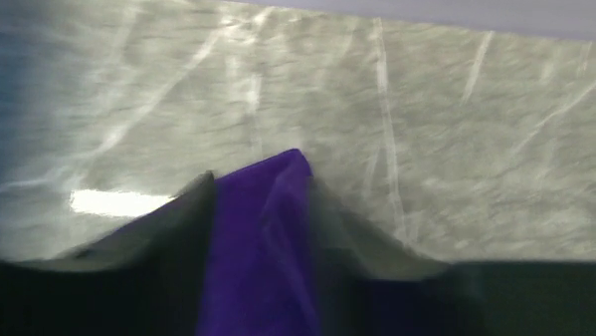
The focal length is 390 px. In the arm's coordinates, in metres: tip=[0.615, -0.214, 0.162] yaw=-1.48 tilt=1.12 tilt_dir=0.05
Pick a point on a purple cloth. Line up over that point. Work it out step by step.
Purple cloth: at (259, 324)
Going straight down, the gripper lands at: (256, 205)
Offset right in the picture ~ 0.004 m
Offset up in the picture ~ -0.078 m
Picture right, in the arm's axes = (cos(yaw), sin(yaw)) = (cos(-1.48), sin(-1.48)) = (0.091, -0.996)
Picture up, in the arm's axes = (-sin(yaw), cos(yaw)) = (0.996, 0.091)
Move = offset right * picture right + offset up * picture up = 0.004 * (0.091, -0.996) + (-0.078) * (0.996, 0.091) = (-0.077, -0.011) m
New position = tip + move = (0.615, -0.214) + (-0.077, -0.011) = (0.538, -0.225) m
Distance to move = sqrt((-0.077)**2 + (-0.011)**2) = 0.078 m
Lined up before moving (within 0.02 m)? 0.078 >= 0.02, so no
